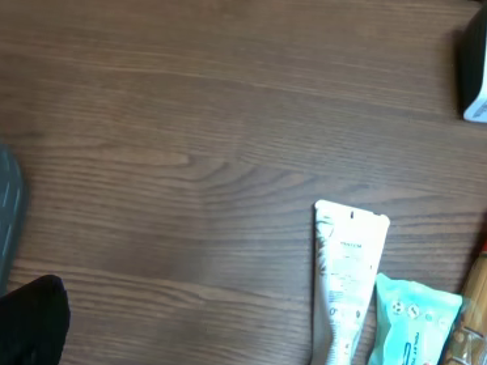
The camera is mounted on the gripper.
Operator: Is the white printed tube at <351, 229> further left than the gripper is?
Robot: no
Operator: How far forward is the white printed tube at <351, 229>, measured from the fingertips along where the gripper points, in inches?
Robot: 10.5 in
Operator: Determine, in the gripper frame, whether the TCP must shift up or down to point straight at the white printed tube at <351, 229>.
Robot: down
